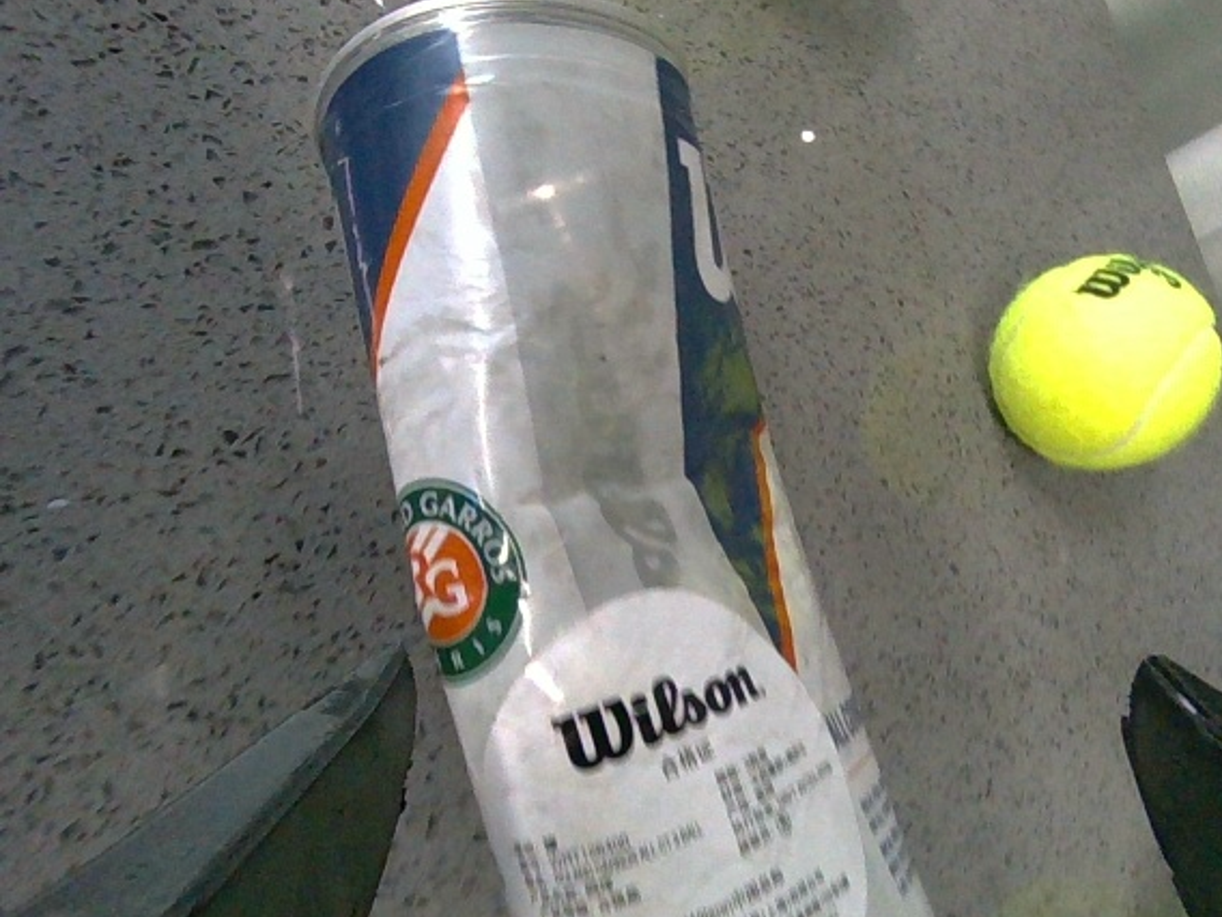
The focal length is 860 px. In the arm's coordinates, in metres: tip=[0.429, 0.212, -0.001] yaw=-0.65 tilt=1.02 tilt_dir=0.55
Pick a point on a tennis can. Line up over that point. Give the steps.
Tennis can: pixel (691, 819)
Spot straight below the gripper: (696, 691)
Error right in the image ≈ 0.001 m
Error up in the image ≈ -0.016 m
Image right, in the arm's axes = (cos(yaw), sin(yaw)) = (cos(-0.65), sin(-0.65)) = (0.796, -0.605)
Image up, in the arm's axes = (-sin(yaw), cos(yaw)) = (0.605, 0.796)
Move = error right * image right + error up * image up = 0.001 * (0.796, -0.605) + (-0.016) * (0.605, 0.796) = (-0.009, -0.013) m
New position = tip + move = (0.429, 0.212) + (-0.009, -0.013) = (0.420, 0.199) m
Length of the move = sqrt((-0.009)^2 + (-0.013)^2) = 0.016 m
Lined up already (within 0.02 m)? 0.016 < 0.02, so yes
